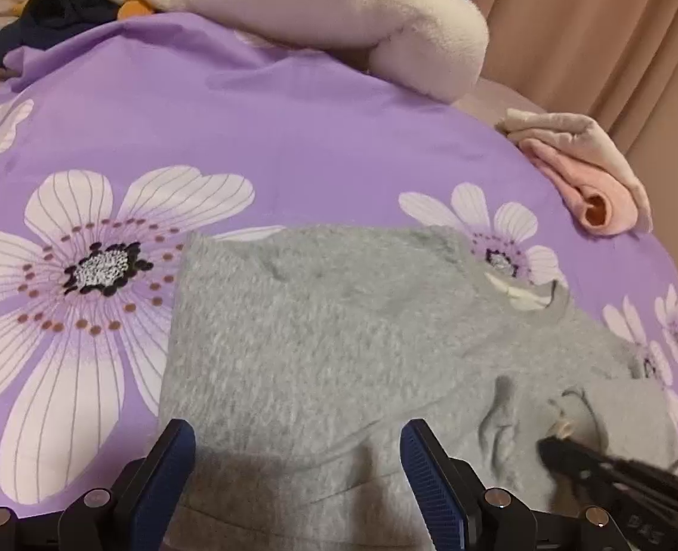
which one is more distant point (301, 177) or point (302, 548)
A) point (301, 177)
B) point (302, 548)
A) point (301, 177)
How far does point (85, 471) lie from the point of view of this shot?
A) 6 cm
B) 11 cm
B) 11 cm
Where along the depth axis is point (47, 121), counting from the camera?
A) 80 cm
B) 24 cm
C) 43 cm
B) 24 cm
